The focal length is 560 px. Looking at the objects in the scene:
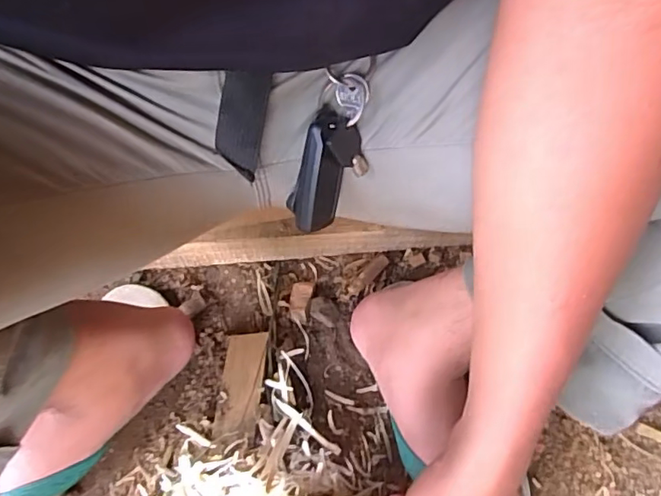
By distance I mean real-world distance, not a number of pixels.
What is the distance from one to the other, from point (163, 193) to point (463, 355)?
25.1cm

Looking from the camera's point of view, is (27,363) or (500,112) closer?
(500,112)

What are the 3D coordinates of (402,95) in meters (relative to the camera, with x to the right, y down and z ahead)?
(0.043, -0.090, 0.325)

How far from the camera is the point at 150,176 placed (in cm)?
31.8

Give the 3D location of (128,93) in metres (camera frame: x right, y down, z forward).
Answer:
(-0.113, -0.087, 0.316)

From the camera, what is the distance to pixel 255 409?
0.477 meters

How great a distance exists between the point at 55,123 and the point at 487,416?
0.903ft

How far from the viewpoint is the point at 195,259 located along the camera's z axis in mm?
558

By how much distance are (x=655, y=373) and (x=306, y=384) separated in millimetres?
282

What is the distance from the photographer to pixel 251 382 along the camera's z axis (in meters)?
0.497

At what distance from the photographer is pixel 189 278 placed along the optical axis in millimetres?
564

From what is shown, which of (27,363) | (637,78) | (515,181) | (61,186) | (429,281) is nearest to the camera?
(637,78)

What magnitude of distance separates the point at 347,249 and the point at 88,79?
0.314 meters

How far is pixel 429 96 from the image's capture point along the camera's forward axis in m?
0.319

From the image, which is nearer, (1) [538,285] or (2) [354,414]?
(1) [538,285]

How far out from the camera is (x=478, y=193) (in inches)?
10.85

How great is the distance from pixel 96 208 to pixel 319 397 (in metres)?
0.280

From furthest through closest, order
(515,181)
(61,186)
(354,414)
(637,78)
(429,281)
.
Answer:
(354,414)
(429,281)
(61,186)
(515,181)
(637,78)

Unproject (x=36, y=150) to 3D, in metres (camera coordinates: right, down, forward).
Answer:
(-0.147, -0.049, 0.286)

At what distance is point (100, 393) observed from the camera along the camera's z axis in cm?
43.0

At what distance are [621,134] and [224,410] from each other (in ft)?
1.263

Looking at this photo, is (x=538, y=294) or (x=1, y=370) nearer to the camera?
(x=538, y=294)

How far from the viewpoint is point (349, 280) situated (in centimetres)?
56.1
